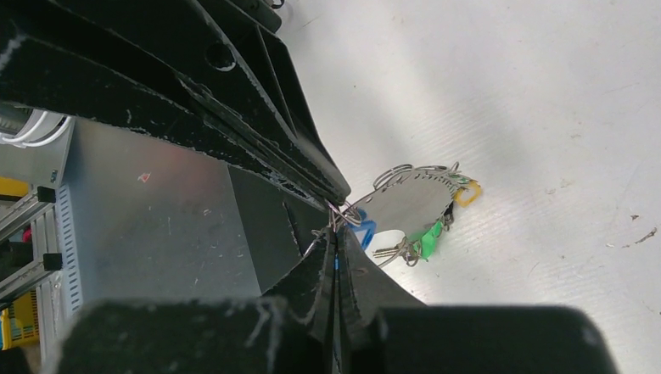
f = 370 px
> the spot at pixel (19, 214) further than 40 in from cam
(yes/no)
no
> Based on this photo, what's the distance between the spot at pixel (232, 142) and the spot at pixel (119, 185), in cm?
53 cm
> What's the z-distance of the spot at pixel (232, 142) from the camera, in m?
0.13 m
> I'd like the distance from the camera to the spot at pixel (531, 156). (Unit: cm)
32 cm
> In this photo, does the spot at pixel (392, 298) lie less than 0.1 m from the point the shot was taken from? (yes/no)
yes
